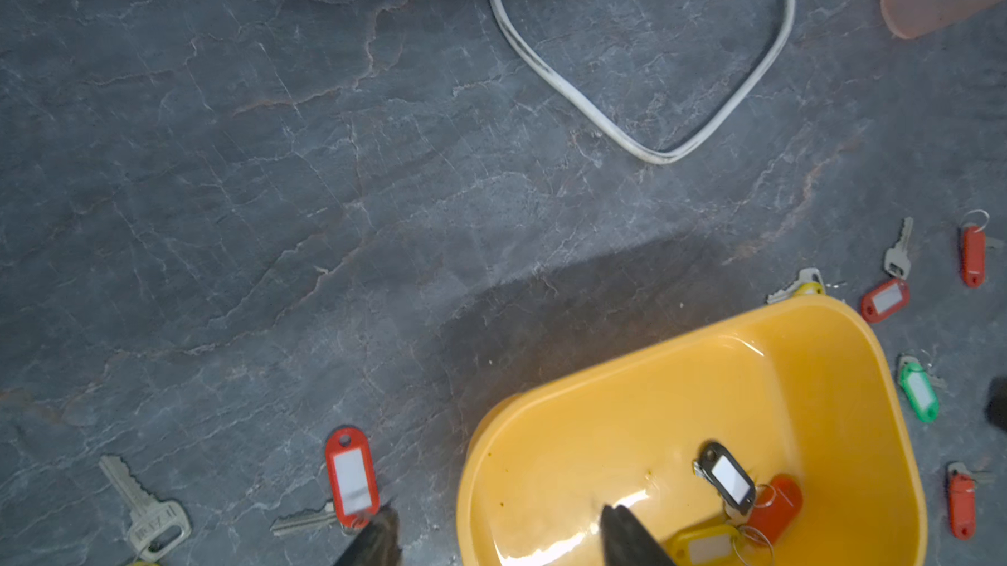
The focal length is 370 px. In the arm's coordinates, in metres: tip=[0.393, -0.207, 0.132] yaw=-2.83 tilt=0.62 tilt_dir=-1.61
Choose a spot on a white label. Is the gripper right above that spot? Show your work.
White label: pixel (354, 489)
Spot straight below the gripper: (466, 458)
Error right in the image ~ -0.050 m
Error up in the image ~ -0.028 m
Image right, in the arm's axes = (cos(yaw), sin(yaw)) = (cos(-2.83), sin(-2.83)) = (-0.952, -0.307)
Image up, in the arm's axes = (-sin(yaw), cos(yaw)) = (0.307, -0.952)
Move = error right * image right + error up * image up = -0.050 * (-0.952, -0.307) + (-0.028) * (0.307, -0.952) = (0.039, 0.042) m
Goal = tip + move = (0.393, -0.207) + (0.039, 0.042) = (0.432, -0.165) m
Length of the move = sqrt(0.039**2 + 0.042**2) = 0.057 m
Lined up (within 0.02 m)? 0.057 >= 0.02, so no
